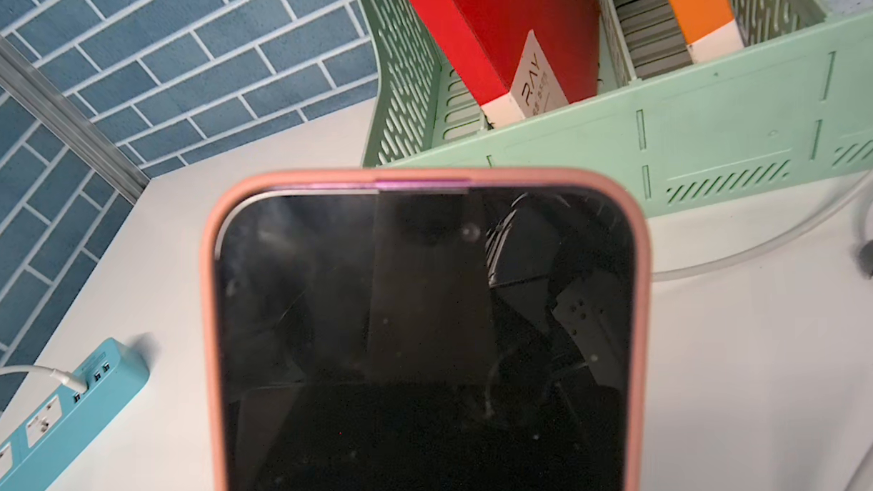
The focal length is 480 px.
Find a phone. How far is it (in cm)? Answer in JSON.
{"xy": [428, 317], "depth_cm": 7.7}
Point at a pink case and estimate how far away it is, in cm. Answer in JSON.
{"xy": [451, 178], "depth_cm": 7.4}
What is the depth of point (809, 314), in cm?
23.2
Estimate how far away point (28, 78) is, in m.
0.611
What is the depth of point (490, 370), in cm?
7.8
